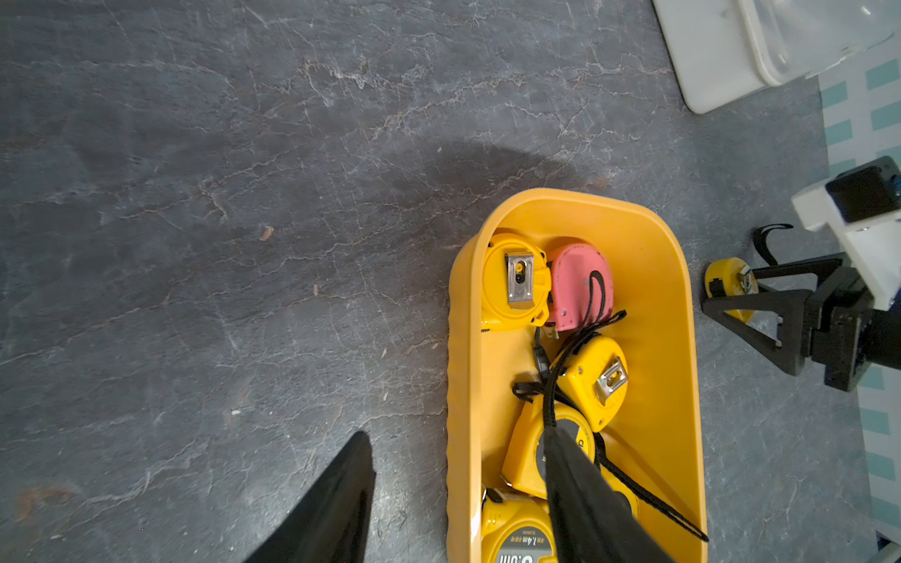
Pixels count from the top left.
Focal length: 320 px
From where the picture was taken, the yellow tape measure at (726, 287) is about 304 millimetres away.
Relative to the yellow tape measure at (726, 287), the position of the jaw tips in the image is lower.
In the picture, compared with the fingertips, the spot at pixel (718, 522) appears lower.
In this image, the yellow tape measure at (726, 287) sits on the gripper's right.
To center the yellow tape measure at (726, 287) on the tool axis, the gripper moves 263 millimetres to the right and 60 millimetres down.
